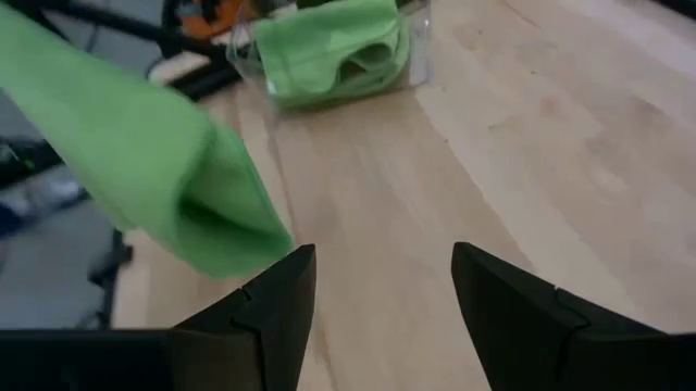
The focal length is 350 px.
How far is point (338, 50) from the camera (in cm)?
43.2
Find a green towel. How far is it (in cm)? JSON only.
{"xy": [334, 47], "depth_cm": 43.5}
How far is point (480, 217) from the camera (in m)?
0.329
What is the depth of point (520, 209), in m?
0.322
